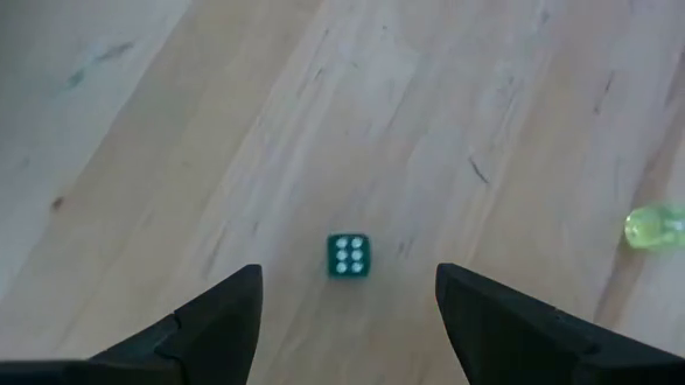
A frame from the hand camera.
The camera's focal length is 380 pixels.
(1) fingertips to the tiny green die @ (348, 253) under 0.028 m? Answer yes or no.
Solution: yes
